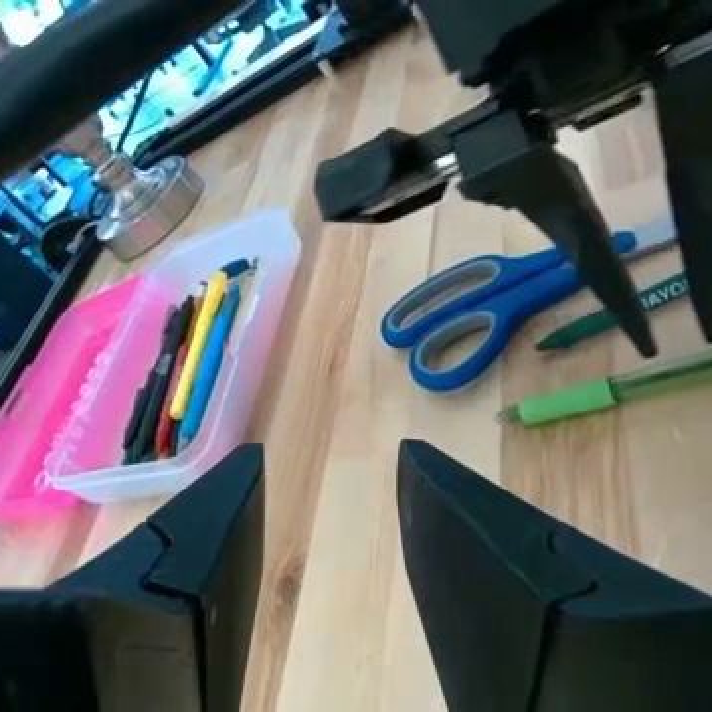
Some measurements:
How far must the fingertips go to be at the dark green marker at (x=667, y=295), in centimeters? The gap is 21.0 centimeters.
